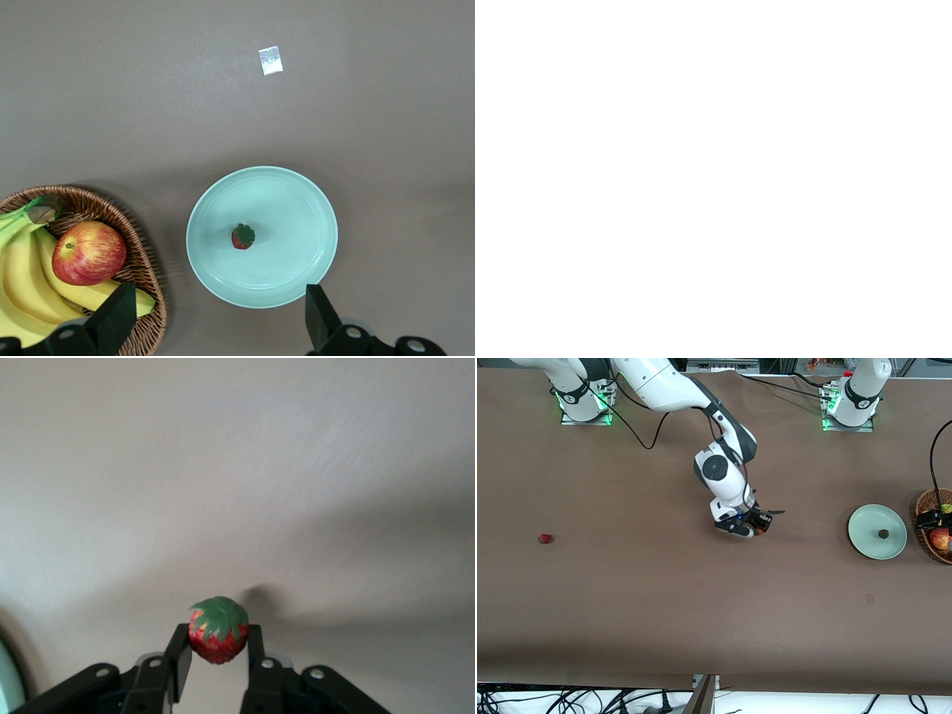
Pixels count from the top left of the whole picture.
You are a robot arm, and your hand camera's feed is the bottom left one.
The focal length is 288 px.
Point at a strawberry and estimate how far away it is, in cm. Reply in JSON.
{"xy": [218, 630], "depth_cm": 13.6}
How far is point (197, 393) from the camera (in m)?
0.168
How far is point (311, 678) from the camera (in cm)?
10.7
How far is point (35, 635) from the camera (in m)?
0.301
